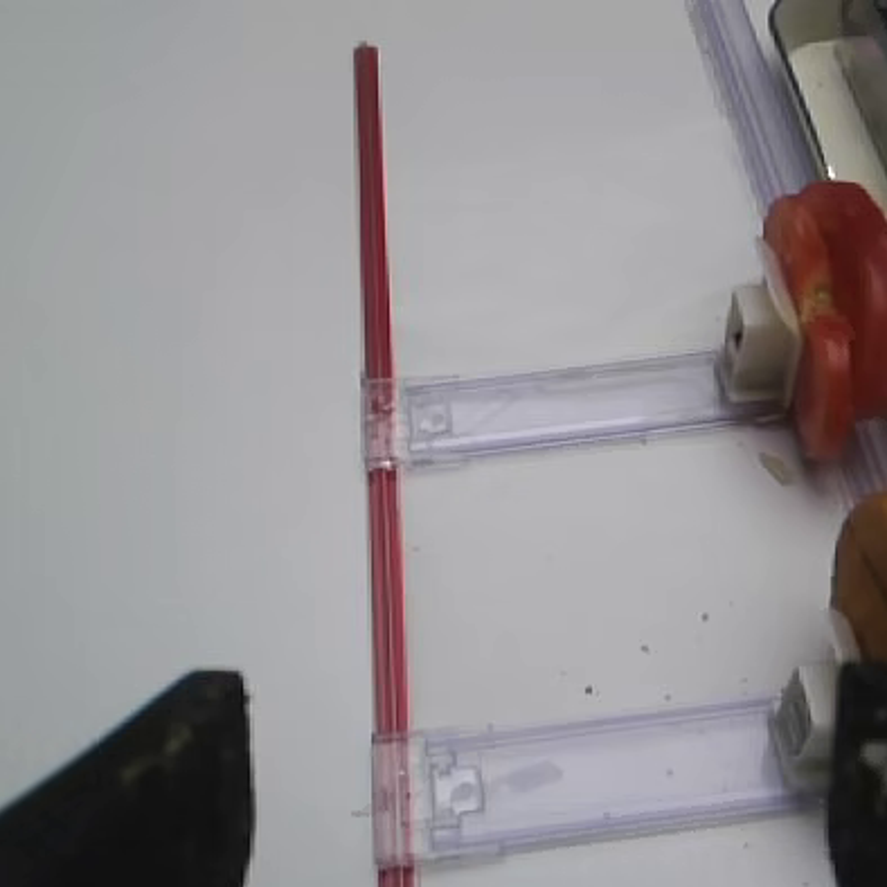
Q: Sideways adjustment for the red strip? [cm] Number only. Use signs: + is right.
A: -5.0
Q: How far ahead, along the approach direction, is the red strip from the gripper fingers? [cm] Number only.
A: 25.1
